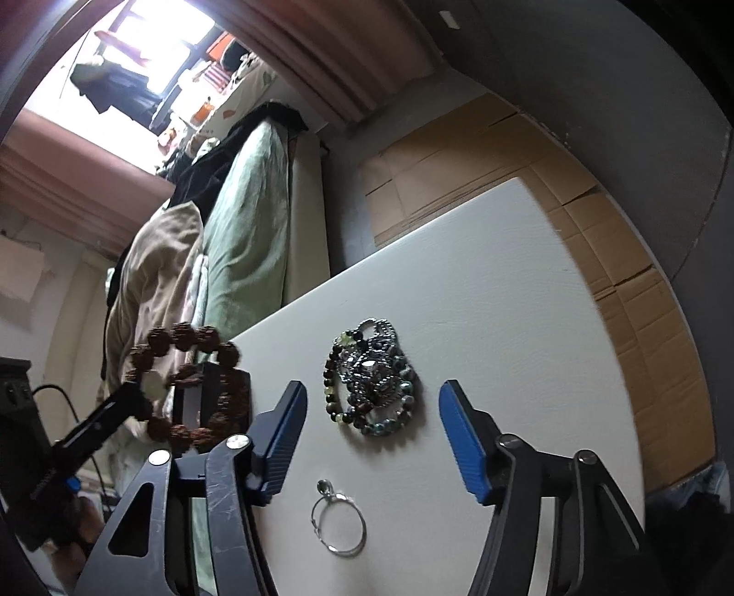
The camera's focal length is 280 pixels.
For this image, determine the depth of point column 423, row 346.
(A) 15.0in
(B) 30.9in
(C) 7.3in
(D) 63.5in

(C)

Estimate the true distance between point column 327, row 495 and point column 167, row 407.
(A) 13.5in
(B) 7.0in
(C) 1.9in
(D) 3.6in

(A)

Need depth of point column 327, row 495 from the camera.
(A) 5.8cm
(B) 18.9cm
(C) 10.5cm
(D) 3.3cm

(B)

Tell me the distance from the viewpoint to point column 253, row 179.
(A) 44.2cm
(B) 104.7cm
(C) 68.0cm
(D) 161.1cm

(C)

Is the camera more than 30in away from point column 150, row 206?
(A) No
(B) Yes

(B)

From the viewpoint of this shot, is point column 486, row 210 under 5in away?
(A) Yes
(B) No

(B)

